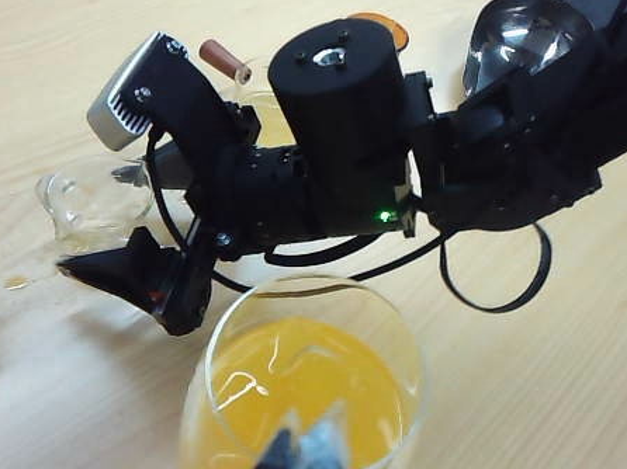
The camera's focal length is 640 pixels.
From the camera, how far is the spot at (435, 395)? Use inches. Digits only. Answer: 16.1
Estimate how far from the lens the spot at (35, 260) is. Use inches. Digits only. Answer: 16.7
I'd like the distance from the camera to the spot at (238, 188). Use inches. Digits only. Answer: 13.5
Could you figure out which of the spot at (6, 348) and the spot at (54, 93) is farther away? Answer: spot at (54, 93)
Which is more close to camera, the spot at (544, 368) or the spot at (492, 111)? Answer: spot at (492, 111)
